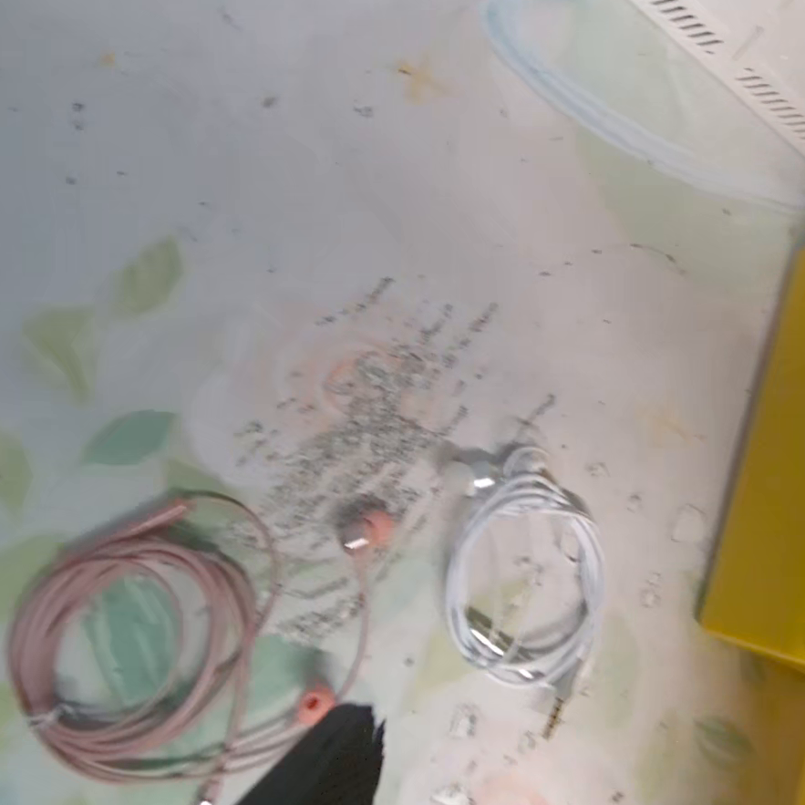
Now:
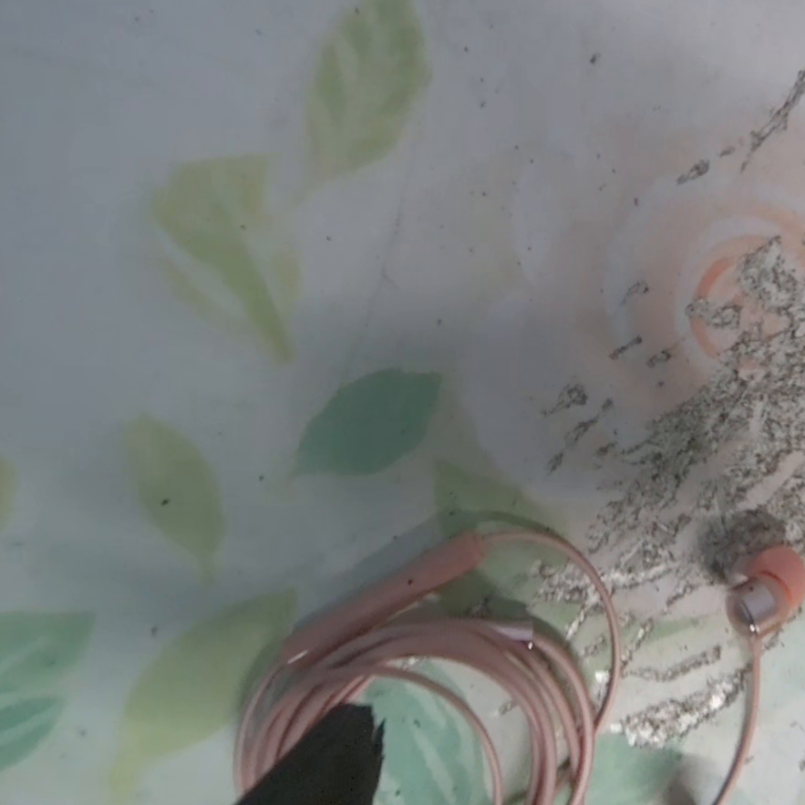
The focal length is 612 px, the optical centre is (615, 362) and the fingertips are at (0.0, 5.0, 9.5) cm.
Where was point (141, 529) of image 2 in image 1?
out of view
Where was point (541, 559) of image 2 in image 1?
[229, 518]
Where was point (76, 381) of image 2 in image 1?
out of view
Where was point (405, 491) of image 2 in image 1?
[147, 476]
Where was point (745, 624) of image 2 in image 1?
[355, 557]
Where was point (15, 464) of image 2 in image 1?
out of view
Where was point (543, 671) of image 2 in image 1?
[224, 583]
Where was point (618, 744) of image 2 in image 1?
[276, 642]
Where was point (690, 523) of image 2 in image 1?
[325, 500]
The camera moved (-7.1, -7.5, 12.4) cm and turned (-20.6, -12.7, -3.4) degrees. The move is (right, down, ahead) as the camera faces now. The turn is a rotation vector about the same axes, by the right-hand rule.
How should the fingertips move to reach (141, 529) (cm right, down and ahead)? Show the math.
In image 1: out of view, so can't triangulate
Estimated depth: about 10.2 cm
Right of the camera: about -7.9 cm
Down from the camera: about 2.6 cm
From the fingertips = (right, down, depth) - fingertips = (-7.9, 2.6, 10.2) - (0.0, 5.0, 9.5) = (-7.9, -2.4, 0.7) cm
Between the fingers? no
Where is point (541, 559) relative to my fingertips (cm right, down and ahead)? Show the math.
In image 1: (229, 518)
Lens distortion: small
Without the rotation = (229, 518) rotated by (20.6, 12.7, 3.4) degrees = (402, 273)
Disparity in y = 273 - 559 = -286 px
Pixels from centre = 273 - 362 = -89 px
Depth = (focal length * move down - pixels from centre * move ahead) / disparity = (612 * (-7.5) - (-89) * 12.4) / (-286) = (-4590 - (-1103.6)) / (-286) = -3486.4 / (-286) = 12.2 cm
Right of the camera: about -1.5 cm
Down from the camera: about 3.7 cm
From the fingertips = (right, down, depth) - fingertips = (-1.5, 3.7, 12.2) - (0.0, 5.0, 9.5) = (-1.5, -1.3, 2.7) cm
Between the fingers? no
